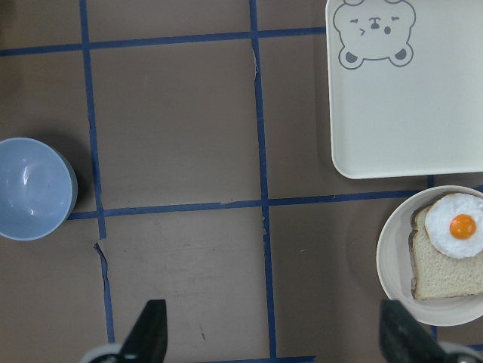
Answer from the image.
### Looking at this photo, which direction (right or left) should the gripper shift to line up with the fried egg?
Right

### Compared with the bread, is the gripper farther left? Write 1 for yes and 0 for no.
1

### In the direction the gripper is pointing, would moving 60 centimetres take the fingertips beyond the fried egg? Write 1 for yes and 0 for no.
1

